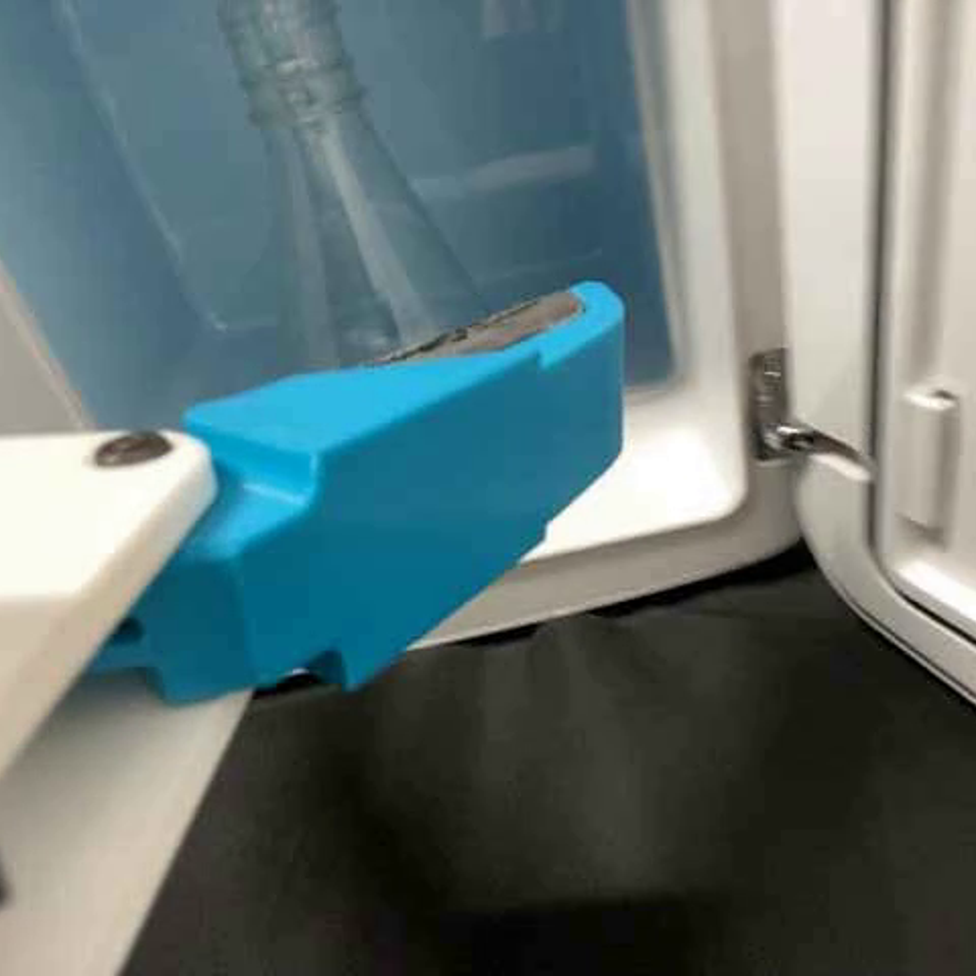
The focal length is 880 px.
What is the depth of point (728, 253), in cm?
21.8
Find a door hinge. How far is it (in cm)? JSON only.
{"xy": [779, 436], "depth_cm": 23.9}
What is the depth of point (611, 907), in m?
0.20
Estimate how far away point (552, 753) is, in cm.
24.1
